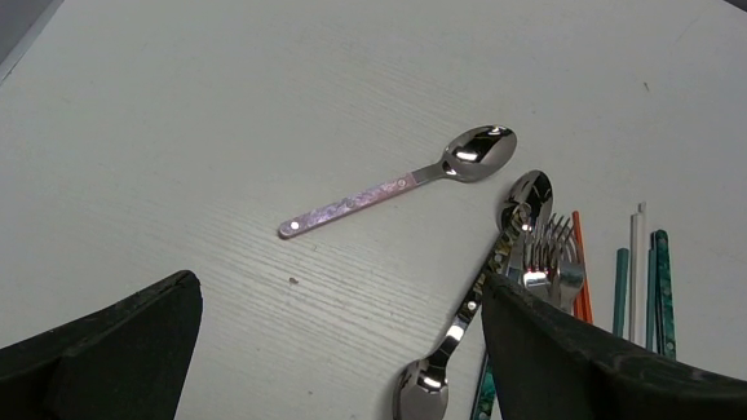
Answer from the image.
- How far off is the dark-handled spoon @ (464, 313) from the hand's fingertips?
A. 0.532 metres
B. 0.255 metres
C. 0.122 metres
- B
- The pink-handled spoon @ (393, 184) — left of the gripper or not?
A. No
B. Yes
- A
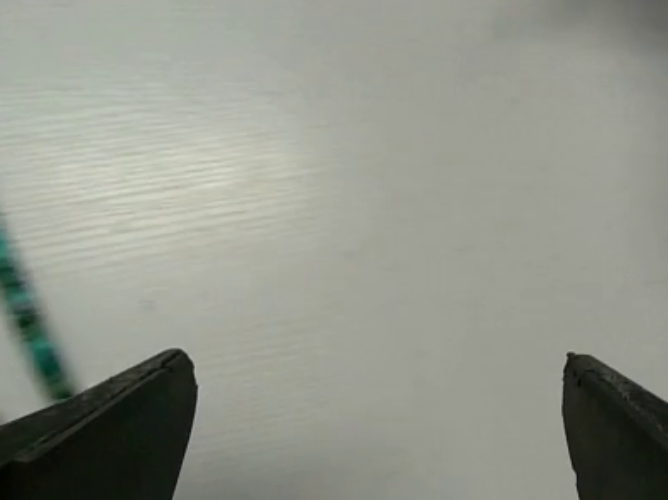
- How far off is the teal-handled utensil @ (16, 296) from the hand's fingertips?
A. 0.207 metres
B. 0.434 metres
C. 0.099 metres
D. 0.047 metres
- A
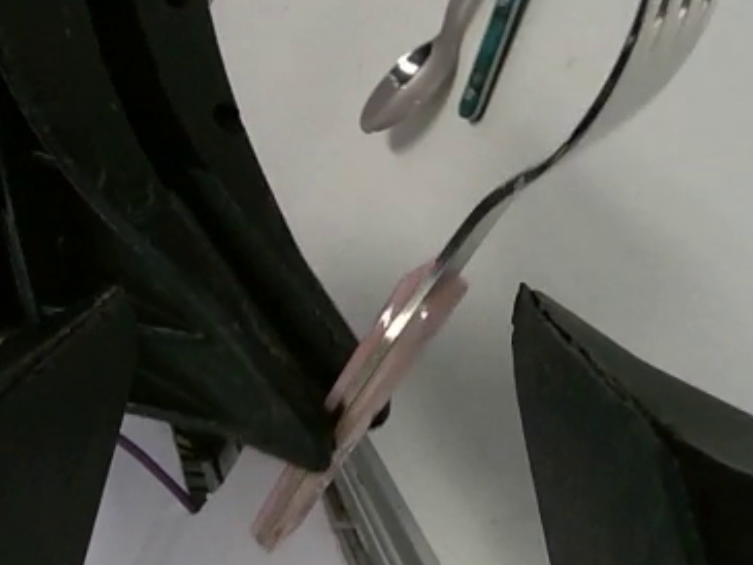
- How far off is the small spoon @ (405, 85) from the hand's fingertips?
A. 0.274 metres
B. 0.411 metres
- A
